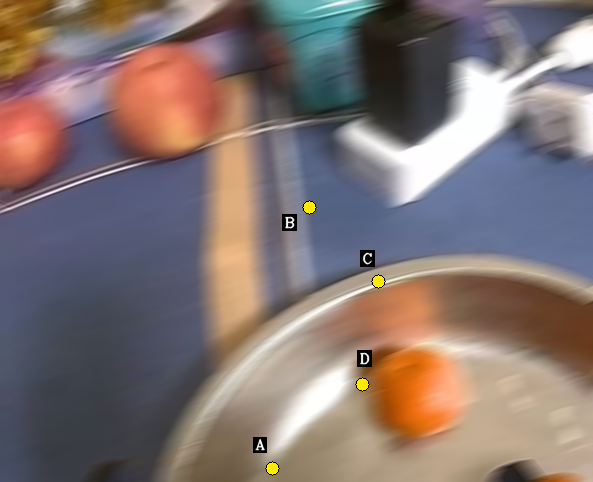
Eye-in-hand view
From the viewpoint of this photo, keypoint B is 261 millimetres away.
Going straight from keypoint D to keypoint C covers 45 millimetres.
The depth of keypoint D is 194 millimetres.
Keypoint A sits 177 millimetres from the camera.
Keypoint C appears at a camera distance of 189 millimetres.
